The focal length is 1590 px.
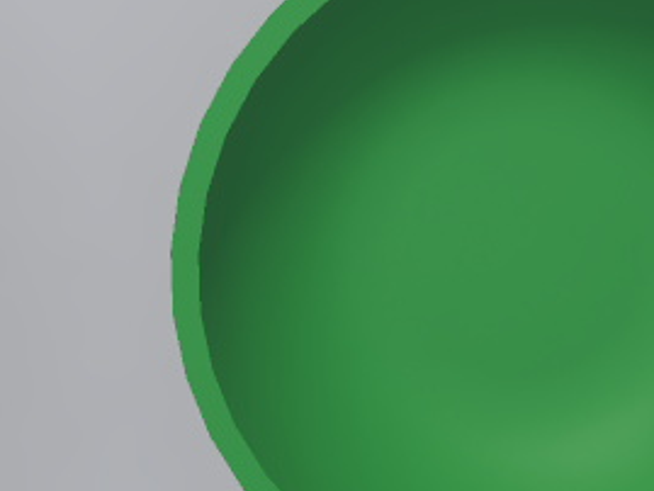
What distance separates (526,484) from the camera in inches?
7.51

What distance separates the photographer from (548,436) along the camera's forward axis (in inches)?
7.63

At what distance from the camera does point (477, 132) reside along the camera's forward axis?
19.1 centimetres

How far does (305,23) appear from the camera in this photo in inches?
6.65

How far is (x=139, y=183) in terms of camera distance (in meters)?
0.196

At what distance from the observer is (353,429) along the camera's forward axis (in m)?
0.189

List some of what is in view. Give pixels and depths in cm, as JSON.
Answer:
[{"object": "bowl", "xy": [548, 261], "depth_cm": 19.3}]

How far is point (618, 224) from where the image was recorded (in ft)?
0.632
